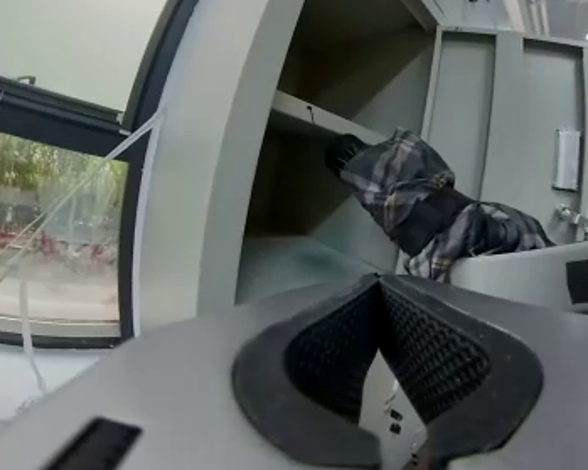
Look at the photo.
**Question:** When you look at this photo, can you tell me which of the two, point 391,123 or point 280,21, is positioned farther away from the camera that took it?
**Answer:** point 391,123

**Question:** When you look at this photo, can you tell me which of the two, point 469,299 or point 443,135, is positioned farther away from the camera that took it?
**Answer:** point 443,135

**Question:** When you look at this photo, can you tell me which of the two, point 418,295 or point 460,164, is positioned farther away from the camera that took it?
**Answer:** point 460,164

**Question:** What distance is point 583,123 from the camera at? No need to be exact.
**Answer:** approx. 0.18 m

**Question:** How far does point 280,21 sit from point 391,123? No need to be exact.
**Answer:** approx. 0.29 m

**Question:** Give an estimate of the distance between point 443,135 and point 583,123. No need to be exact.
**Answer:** approx. 0.22 m

